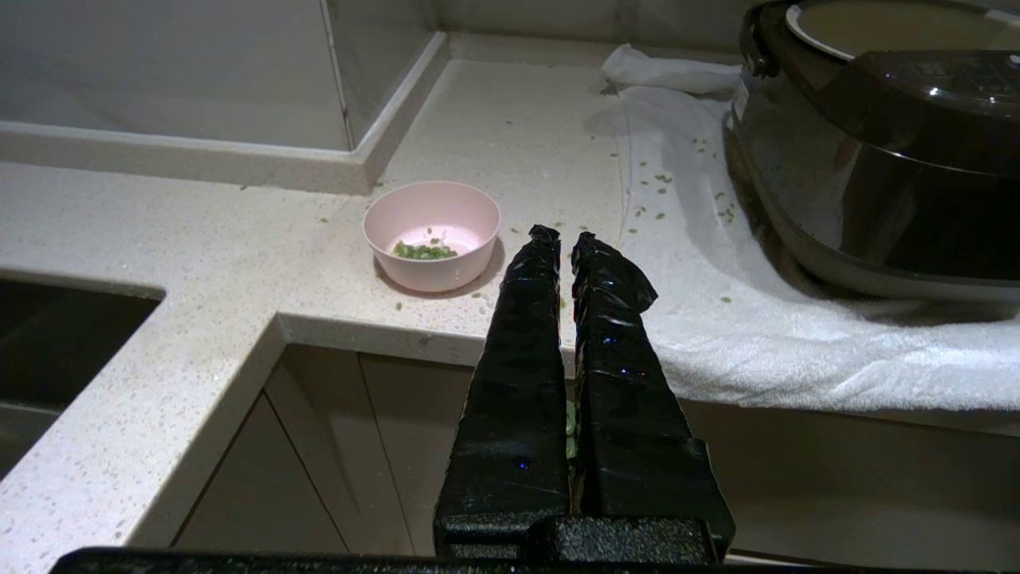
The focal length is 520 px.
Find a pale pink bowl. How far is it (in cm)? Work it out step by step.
Location: (448, 208)
Edges: (365, 236), (496, 236)
Span in the image = 496 - 365 = 131 px
Actual span ≈ 11.7 cm
Distance from the camera = focal length * actual span / span in the image = 520 * 11.7 / 131 = 46.4 cm
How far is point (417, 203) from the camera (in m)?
0.50
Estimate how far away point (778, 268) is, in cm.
47.9
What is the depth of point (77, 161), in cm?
57.0
